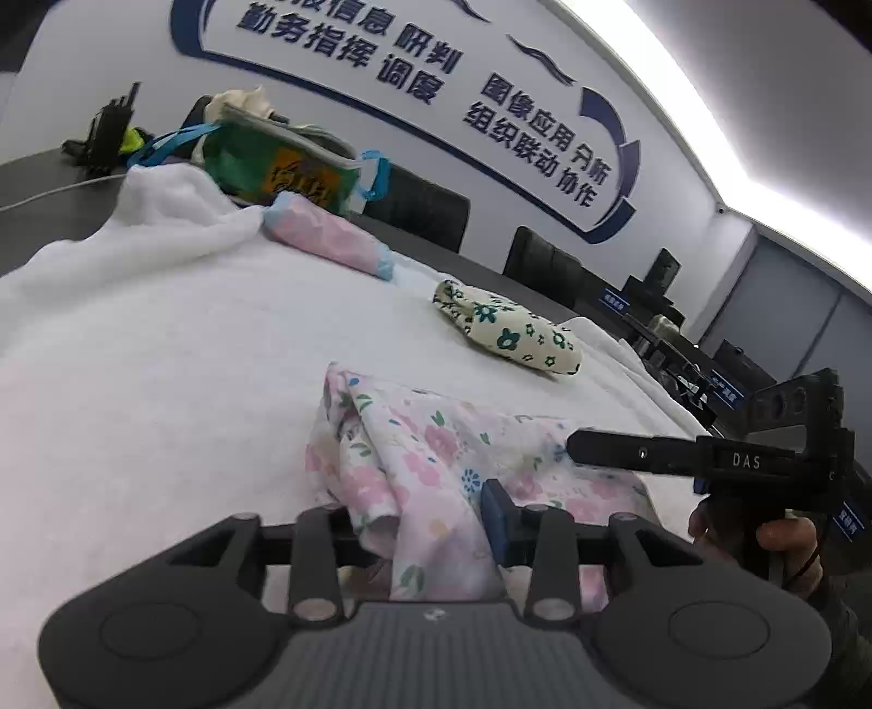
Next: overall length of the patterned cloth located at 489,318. 213 millimetres
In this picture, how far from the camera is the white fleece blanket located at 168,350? 203 millimetres
